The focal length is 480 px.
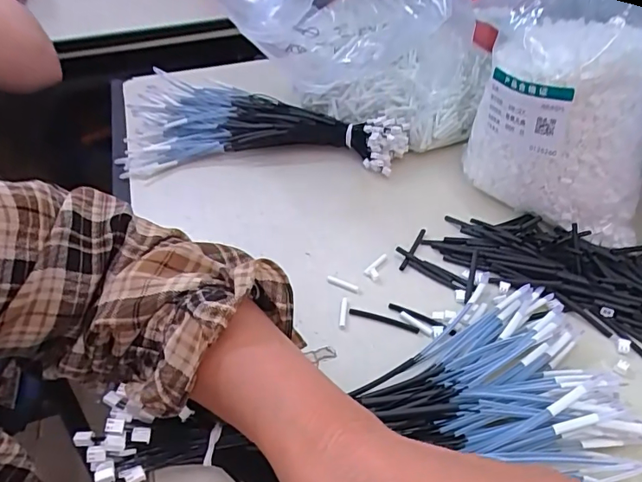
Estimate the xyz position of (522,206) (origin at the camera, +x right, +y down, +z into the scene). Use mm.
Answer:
(163, -28, 383)

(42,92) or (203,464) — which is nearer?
(203,464)

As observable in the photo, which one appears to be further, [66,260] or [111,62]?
[111,62]

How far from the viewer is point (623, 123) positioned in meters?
0.322

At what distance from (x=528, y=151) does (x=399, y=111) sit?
6.33 inches

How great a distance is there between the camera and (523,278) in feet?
1.102

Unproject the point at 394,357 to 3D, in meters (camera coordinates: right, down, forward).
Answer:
(0.045, 0.071, 0.288)

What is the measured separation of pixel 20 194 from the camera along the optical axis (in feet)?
0.768

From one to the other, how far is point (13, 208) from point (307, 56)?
0.348 metres

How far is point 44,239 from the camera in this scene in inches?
9.39

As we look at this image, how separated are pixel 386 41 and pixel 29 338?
1.150 ft

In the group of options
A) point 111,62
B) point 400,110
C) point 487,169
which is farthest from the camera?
point 111,62

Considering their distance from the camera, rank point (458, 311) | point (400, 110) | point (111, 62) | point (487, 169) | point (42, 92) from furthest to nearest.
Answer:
point (42, 92) → point (111, 62) → point (400, 110) → point (487, 169) → point (458, 311)

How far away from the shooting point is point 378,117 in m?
0.471

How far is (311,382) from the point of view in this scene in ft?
0.625

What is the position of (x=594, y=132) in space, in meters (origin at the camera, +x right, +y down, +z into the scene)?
(0.190, -0.075, 0.327)

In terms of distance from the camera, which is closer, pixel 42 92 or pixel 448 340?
pixel 448 340

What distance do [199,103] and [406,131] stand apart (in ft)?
0.743

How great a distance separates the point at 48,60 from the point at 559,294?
2.307 feet

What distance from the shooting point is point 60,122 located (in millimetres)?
1146

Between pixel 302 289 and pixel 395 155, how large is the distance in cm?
18.7

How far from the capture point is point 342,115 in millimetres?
518

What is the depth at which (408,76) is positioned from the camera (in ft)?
1.678
